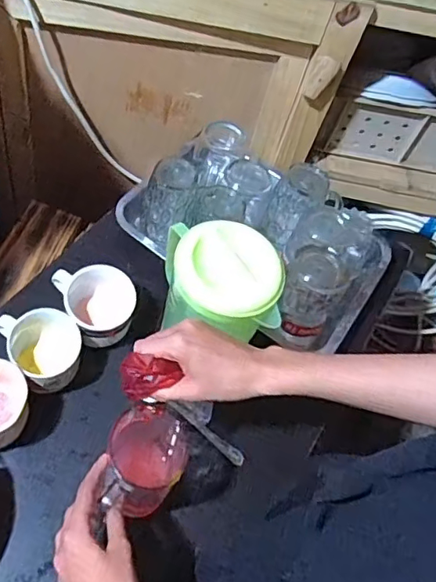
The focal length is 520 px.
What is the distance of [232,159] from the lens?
0.752m

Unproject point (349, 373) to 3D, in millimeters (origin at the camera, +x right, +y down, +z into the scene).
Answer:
(107, 62, 486)

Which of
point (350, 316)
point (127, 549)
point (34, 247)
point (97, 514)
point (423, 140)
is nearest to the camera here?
point (127, 549)

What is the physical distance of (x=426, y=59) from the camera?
1057 mm

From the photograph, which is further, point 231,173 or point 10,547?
point 231,173

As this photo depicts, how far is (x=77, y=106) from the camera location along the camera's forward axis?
34.73 inches

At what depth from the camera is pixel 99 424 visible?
62.8 centimetres

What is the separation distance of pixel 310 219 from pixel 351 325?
0.143 metres

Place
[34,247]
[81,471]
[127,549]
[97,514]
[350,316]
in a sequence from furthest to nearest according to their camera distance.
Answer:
[34,247] > [350,316] > [81,471] > [97,514] > [127,549]

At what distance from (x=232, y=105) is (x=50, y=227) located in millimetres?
389

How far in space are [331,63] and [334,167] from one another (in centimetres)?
25.4

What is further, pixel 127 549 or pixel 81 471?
pixel 81 471

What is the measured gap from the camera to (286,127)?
0.911m

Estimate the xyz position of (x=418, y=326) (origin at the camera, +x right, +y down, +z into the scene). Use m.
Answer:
(0.429, 0.057, 1.265)

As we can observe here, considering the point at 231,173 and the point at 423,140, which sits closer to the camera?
the point at 231,173

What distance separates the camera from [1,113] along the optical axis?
0.887 metres

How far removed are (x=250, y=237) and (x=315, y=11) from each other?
0.393m

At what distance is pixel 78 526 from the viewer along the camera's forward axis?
45.6 centimetres

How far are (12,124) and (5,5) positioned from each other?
0.247 m

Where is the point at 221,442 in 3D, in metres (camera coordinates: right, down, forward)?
(-0.002, 0.162, 0.648)

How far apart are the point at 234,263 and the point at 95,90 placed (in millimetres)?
531

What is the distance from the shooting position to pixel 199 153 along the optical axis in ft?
2.676

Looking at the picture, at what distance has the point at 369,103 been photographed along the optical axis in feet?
2.936
